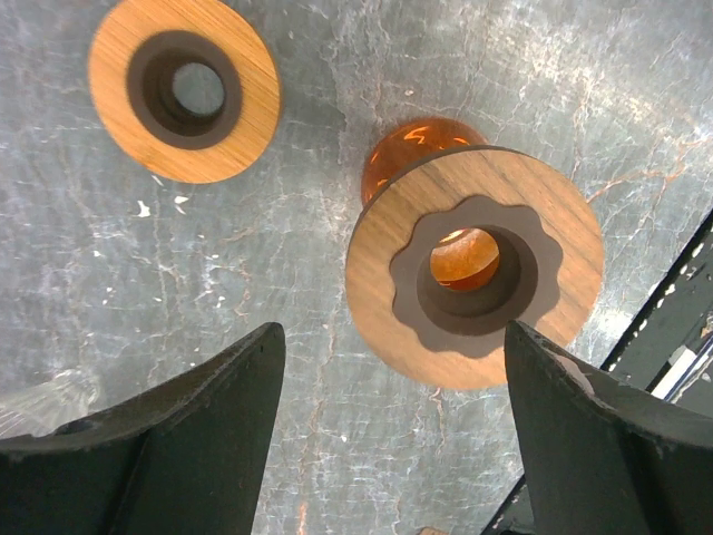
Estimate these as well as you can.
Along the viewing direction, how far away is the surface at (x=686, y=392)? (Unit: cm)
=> approx. 36.9 centimeters
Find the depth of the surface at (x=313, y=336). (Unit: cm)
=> approx. 35.5 centimeters
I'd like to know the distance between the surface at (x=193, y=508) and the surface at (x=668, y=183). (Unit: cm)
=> approx. 33.9 centimeters
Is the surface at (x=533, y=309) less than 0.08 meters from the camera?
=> nope
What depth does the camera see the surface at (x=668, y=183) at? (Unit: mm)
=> approx. 306 millimeters
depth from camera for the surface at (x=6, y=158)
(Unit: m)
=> approx. 0.309 meters
